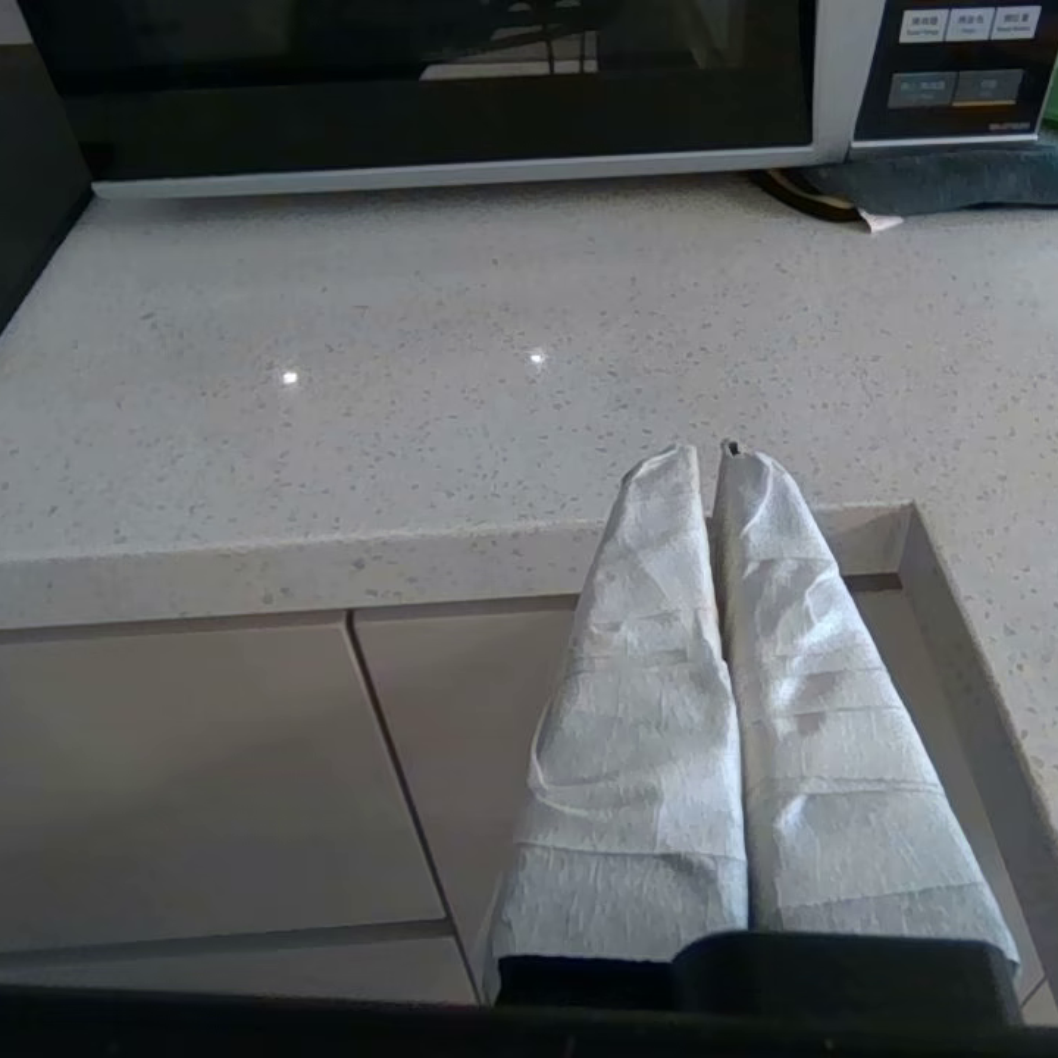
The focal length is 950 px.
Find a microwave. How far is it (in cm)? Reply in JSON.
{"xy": [237, 97], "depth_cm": 44.8}
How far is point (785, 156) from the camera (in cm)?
48.5
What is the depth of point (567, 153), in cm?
47.7
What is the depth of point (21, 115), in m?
0.602
